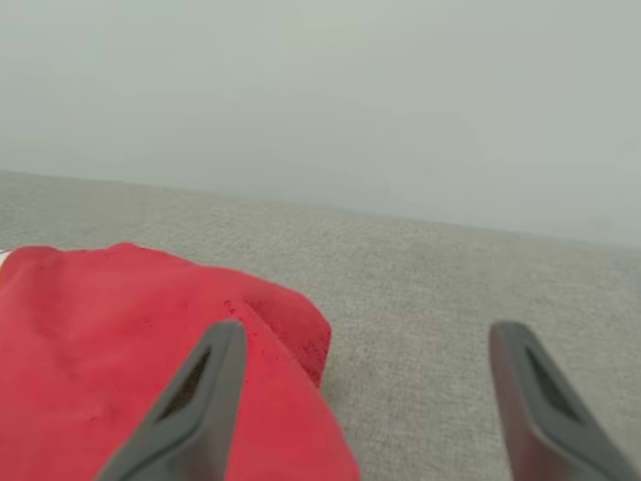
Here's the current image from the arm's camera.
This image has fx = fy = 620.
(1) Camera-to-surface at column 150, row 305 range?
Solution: Approximately 0.232 m
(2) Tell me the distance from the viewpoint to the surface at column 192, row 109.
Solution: Approximately 0.603 m
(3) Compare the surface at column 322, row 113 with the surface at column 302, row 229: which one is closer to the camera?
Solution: The surface at column 302, row 229
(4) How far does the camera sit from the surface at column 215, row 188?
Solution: Approximately 0.632 m
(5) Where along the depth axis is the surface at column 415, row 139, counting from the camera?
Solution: Approximately 0.558 m
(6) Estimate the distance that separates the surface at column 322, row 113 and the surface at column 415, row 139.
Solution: Approximately 0.088 m
